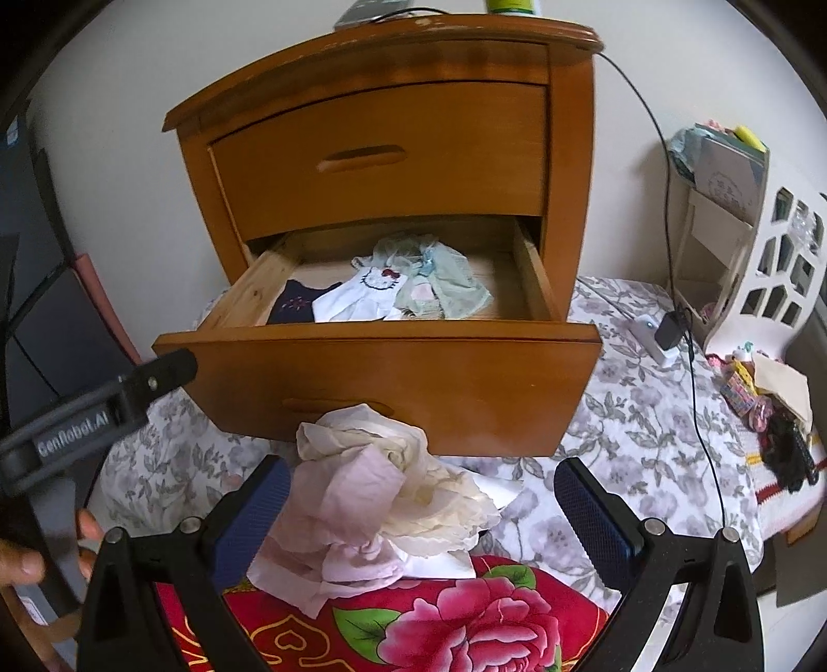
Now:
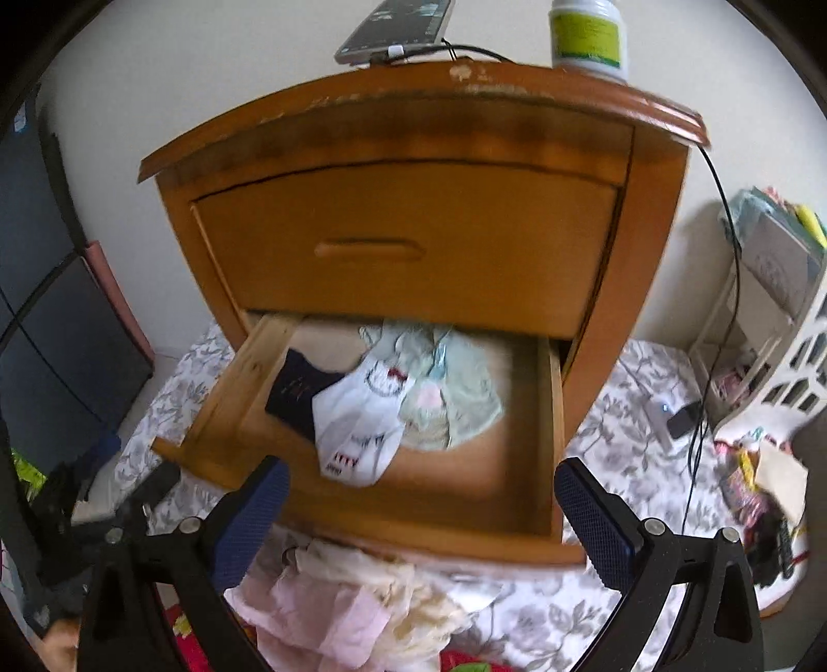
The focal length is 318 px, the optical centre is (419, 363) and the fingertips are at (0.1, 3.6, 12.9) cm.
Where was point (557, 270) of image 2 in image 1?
[513, 155]
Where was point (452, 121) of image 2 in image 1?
[420, 56]
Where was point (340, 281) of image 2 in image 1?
[338, 191]
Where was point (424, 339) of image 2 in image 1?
[411, 254]
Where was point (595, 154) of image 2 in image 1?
[523, 66]
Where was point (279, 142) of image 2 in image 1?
[292, 83]
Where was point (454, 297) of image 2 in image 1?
[433, 189]
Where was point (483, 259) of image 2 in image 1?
[453, 153]
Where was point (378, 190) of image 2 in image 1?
[369, 110]
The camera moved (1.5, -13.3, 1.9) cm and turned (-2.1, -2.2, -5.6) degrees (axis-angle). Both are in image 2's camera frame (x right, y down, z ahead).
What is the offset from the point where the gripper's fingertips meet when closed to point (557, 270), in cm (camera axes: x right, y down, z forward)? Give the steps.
Match in image 1: (513, 155)
Lens distortion: too large to triangulate
Depth by eye ≈ 22.6 cm
Right of the camera ≈ 11.0 cm
Down from the camera ≈ -7.4 cm
From the fingertips = (right, down, depth) − fingertips = (11.0, -7.4, 22.6) − (0.1, 3.6, 12.9) = (10.9, -11.0, 9.7) cm
If I closed now, would that point be between the fingertips? no
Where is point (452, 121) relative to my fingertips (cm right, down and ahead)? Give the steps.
Match in image 1: (420, 56)
Lens distortion: too large to triangulate
Depth by eye ≈ 15.9 cm
Right of the camera ≈ 2.1 cm
Down from the camera ≈ -15.5 cm
From the fingertips = (right, down, depth) − fingertips = (2.1, -15.5, 15.9) − (0.1, 3.6, 12.9) = (2.0, -19.1, 3.0) cm
If I closed now, would that point be between the fingertips? no
